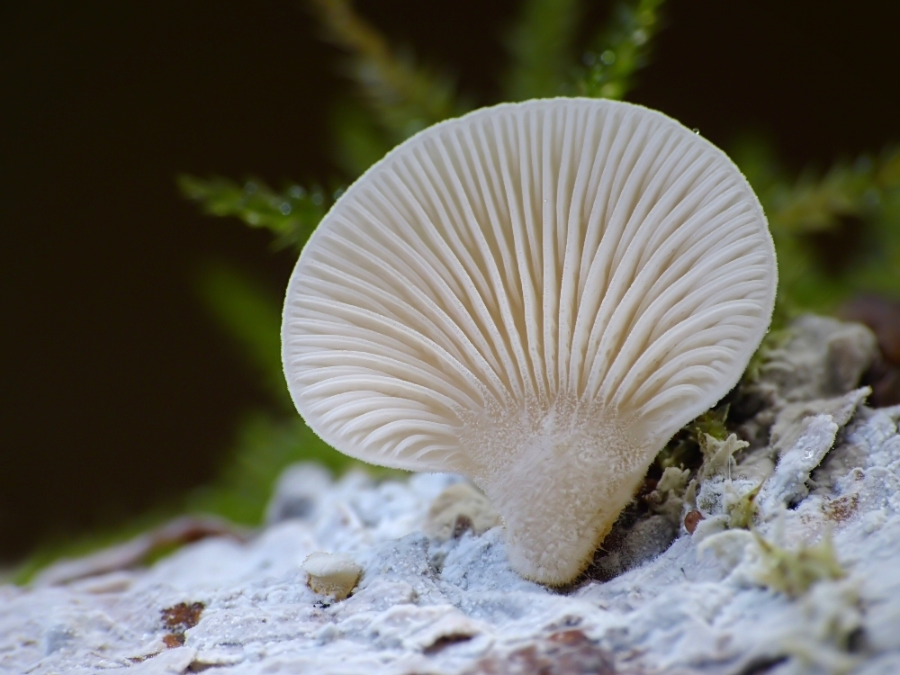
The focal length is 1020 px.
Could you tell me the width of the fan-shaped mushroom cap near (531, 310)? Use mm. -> I'd put it at 20 mm.
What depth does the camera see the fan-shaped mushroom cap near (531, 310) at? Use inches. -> About 1.6 in.
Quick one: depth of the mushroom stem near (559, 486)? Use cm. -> Maybe 3.9 cm.
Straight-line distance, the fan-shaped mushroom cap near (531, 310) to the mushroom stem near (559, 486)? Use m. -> Around 0.007 m.
